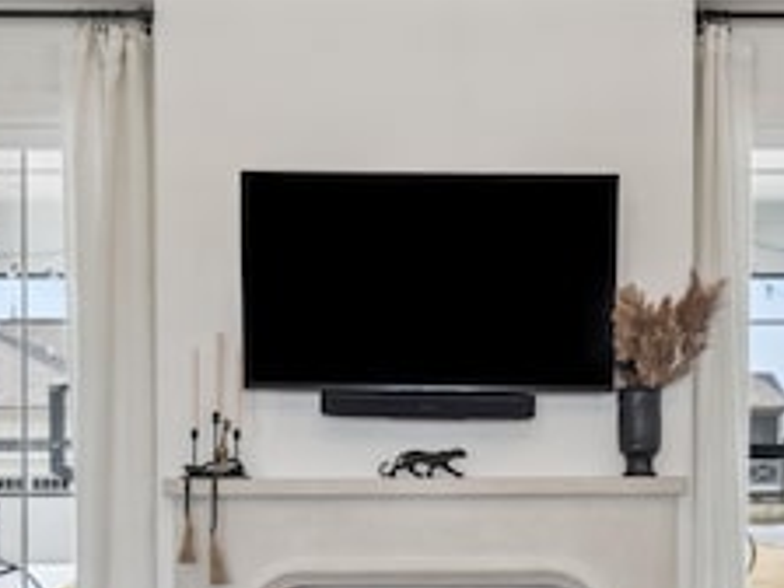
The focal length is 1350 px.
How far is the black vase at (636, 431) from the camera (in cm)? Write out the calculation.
Edges: (639, 386), (639, 477)
Actual span ≈ 28.3 cm
Span in pixels = 477 - 386 = 91 px
Distance = focal length · actual span / span in pixels = 1350 · 28.3 / 91 = 419.8 cm
